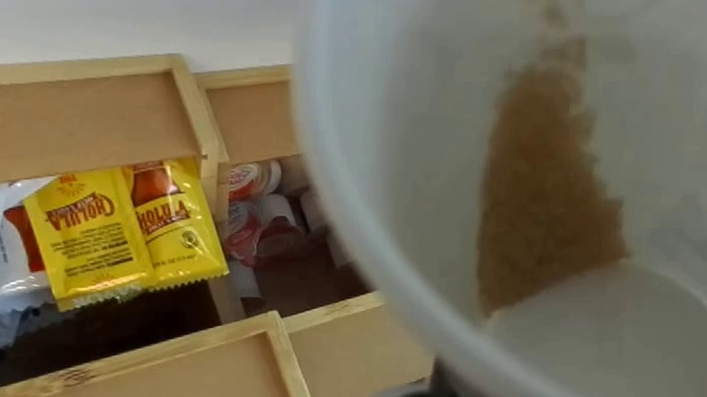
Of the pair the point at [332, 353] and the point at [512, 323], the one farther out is the point at [332, 353].
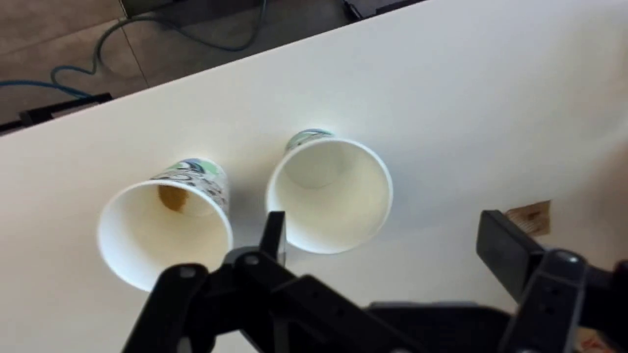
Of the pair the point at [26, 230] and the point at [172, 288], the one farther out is the point at [26, 230].
